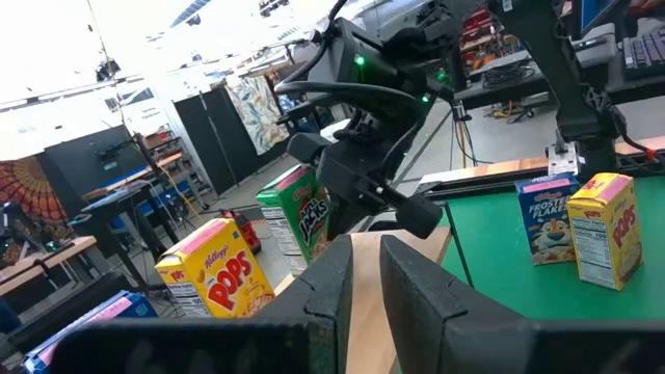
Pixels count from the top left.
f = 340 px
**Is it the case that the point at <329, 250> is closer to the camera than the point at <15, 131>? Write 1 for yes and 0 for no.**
1

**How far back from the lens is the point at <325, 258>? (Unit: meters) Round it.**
0.09 m

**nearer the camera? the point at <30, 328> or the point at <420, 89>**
the point at <420, 89>

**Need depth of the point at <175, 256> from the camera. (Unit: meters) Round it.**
0.29 m

